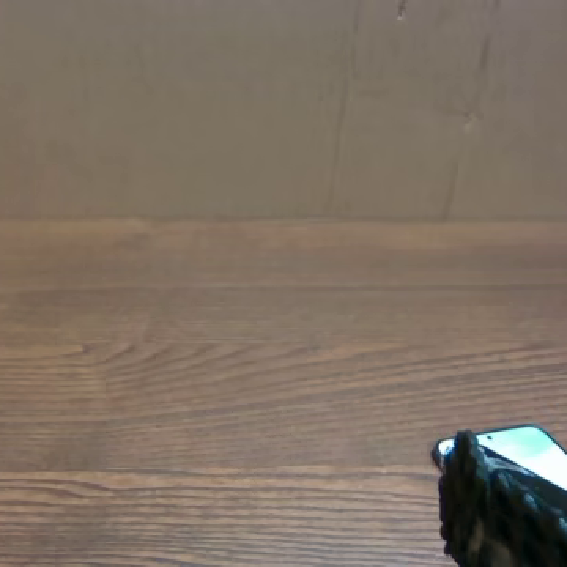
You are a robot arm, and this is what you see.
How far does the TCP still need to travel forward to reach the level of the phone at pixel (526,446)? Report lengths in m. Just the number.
0.16

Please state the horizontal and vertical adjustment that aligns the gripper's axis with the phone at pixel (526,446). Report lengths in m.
right 0.19; down 0.15

